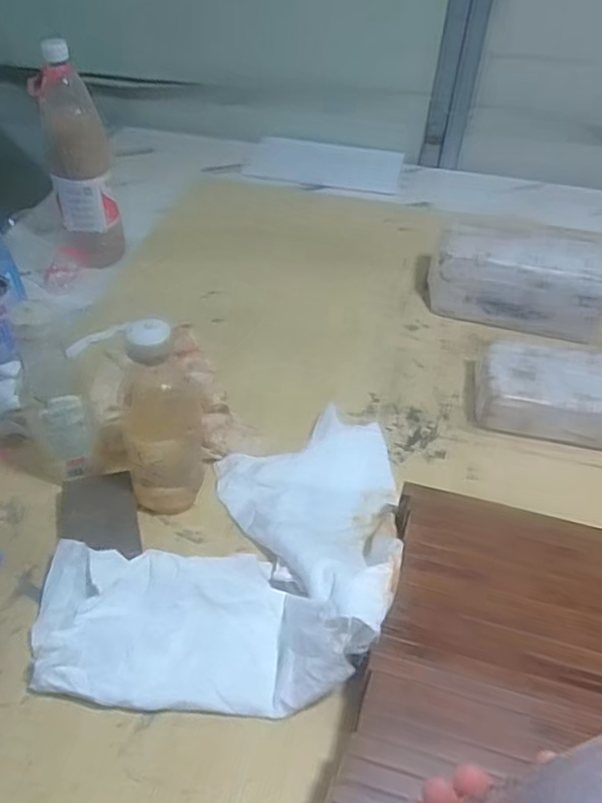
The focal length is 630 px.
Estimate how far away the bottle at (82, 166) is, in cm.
88.3
